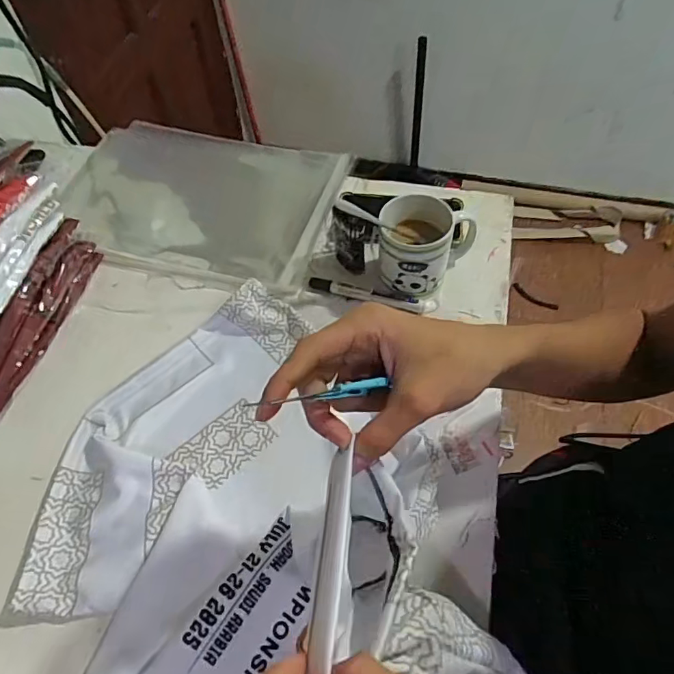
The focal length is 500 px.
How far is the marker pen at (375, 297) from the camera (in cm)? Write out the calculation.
Opposite edges: (307, 283), (429, 310)
Real size across the view: about 14.8 cm
Size in pixels = sqrt((429 - 307)^2 + (310 - 283)^2) = 125 px
Depth = focal length * real size / size in pixels = 500 * 14.8 / 125 = 59.2 cm
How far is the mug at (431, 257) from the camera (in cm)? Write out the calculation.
Opposite edges: (420, 194), (420, 298)
Real size across the view: about 11.9 cm
Size in pixels = 298 - 194 = 104 px
Depth = focal length * real size / size in pixels = 500 * 11.9 / 104 = 57.2 cm
